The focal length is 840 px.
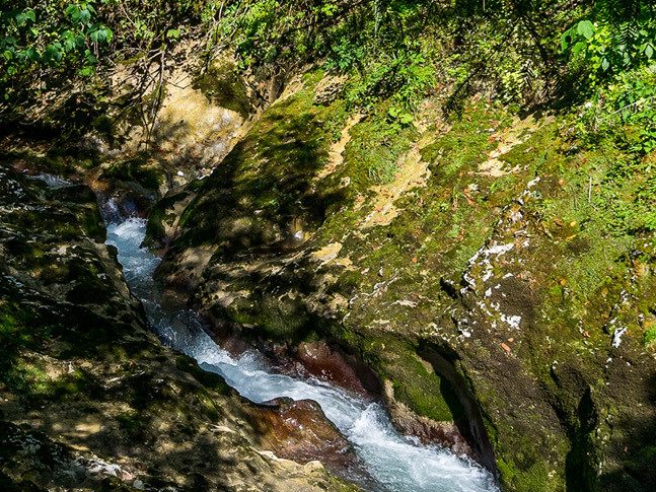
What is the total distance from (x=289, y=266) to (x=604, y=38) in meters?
3.65

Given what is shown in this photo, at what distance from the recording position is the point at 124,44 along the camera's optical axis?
13.8m

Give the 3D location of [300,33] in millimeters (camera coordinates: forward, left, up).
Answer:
(11472, 383, 2890)

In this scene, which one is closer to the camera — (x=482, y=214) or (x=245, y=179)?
(x=482, y=214)

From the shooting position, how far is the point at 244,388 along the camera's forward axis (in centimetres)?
802

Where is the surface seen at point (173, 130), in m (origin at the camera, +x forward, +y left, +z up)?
(12.41, 2.30, 1.73)

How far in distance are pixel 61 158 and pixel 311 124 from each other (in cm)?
428

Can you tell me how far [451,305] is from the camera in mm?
7962

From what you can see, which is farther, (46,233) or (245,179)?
(245,179)

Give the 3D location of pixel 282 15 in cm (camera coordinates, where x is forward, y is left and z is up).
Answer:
(1198, 66, 330)

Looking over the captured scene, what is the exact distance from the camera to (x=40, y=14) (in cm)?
1126

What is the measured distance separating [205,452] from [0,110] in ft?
31.6

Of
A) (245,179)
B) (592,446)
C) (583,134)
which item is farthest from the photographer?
(245,179)

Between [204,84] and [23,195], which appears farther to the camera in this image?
[204,84]

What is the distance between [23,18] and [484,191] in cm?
584

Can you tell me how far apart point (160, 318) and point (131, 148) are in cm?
436

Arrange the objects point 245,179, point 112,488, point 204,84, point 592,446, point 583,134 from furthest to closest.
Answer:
point 204,84 → point 245,179 → point 583,134 → point 592,446 → point 112,488

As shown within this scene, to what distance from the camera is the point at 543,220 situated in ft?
26.5

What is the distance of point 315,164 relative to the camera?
32.7ft

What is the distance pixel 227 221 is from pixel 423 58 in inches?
114

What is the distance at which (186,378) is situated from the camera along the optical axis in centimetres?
656

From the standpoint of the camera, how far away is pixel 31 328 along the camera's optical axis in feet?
20.5

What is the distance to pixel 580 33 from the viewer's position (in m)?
8.66
